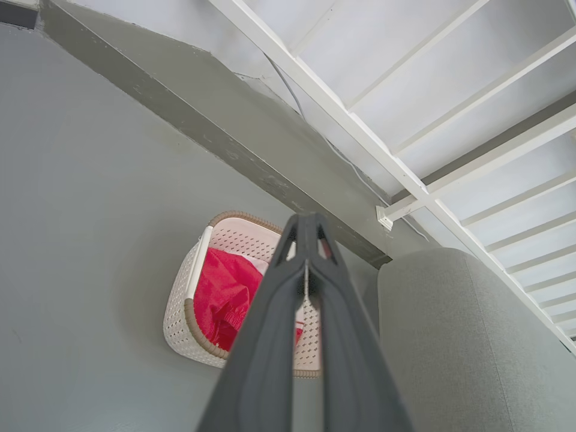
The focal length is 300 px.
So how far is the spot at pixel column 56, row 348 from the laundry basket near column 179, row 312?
About 16.1 centimeters.
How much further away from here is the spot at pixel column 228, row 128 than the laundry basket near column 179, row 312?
Estimated 28.4 centimeters.
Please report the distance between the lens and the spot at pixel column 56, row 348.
37.9 centimeters, roughly.
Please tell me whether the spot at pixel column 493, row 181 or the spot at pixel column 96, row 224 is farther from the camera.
Probably the spot at pixel column 493, row 181.
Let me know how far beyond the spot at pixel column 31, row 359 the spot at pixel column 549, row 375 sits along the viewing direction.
Depth difference is 16.9 centimeters.
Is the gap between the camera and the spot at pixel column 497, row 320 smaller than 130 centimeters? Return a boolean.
true
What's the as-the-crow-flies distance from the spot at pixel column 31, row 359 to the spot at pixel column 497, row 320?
My estimate is 73.6 centimeters.
